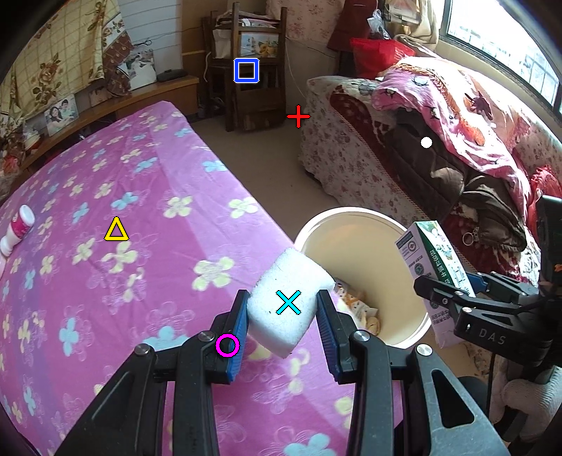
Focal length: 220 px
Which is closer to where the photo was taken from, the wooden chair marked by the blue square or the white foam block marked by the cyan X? The white foam block is nearer the lens.
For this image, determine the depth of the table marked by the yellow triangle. Close to 21.3 cm.
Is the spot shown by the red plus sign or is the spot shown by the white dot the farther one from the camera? The more distant is the spot shown by the red plus sign.
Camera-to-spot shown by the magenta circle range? It's roughly 6.8 cm from the lens.
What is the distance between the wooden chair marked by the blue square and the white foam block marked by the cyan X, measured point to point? Around 140.1 cm, point to point.
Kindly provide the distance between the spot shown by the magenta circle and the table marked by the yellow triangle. Just about 24.3 cm.
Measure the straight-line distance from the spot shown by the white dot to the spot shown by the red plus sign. Straight line: 124.7 cm.
